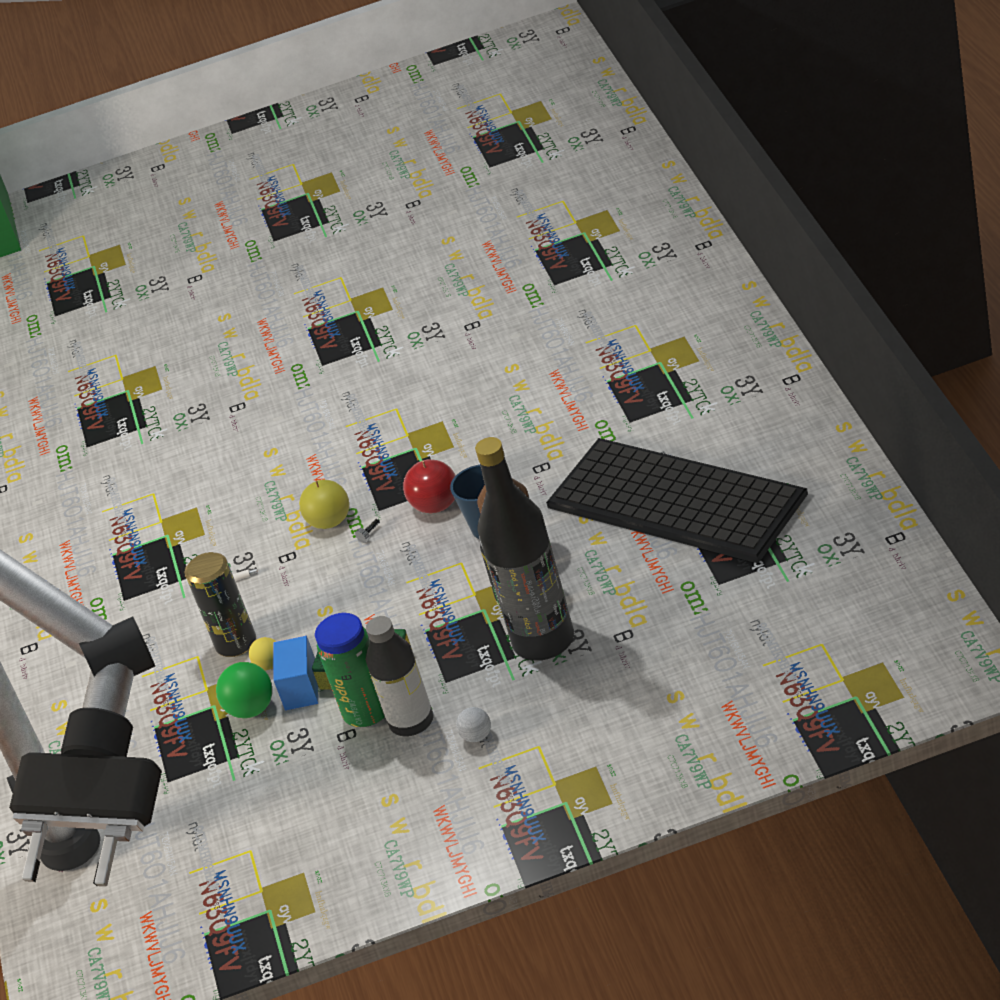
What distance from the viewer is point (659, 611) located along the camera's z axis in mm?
2893

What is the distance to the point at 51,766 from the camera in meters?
2.37

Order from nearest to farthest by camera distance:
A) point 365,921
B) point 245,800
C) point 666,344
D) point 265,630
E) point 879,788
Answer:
point 365,921
point 245,800
point 265,630
point 666,344
point 879,788

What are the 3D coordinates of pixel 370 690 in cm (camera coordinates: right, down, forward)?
(-14.9, 21.9, 281.5)

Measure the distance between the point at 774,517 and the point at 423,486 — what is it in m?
0.45

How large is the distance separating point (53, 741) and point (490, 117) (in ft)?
4.38

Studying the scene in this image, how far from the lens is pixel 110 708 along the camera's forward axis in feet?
7.83

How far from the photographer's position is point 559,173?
3643 mm

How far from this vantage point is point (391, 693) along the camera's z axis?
2781 millimetres

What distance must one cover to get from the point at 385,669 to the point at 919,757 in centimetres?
59.9

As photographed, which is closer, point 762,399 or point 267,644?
point 267,644

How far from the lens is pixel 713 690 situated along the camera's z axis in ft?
9.11

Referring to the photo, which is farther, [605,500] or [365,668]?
[605,500]

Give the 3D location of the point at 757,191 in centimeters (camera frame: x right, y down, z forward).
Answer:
(33.7, -40.3, 320.2)

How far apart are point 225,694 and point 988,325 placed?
1.99m

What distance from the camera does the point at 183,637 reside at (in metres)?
3.04

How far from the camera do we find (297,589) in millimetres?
3062
